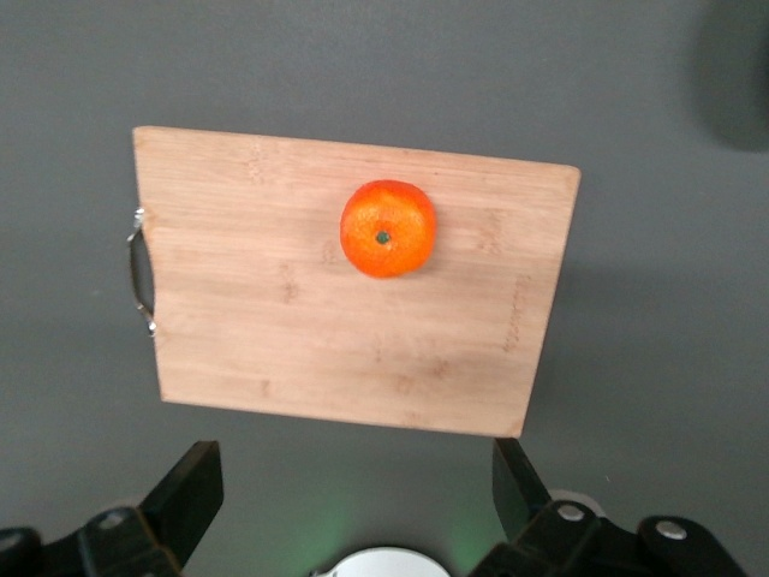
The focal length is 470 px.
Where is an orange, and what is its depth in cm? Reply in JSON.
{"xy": [388, 216], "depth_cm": 30.4}
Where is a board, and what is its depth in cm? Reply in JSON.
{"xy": [273, 327], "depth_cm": 39.6}
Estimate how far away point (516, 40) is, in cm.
32.2
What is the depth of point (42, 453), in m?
0.469
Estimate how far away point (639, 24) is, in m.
0.315
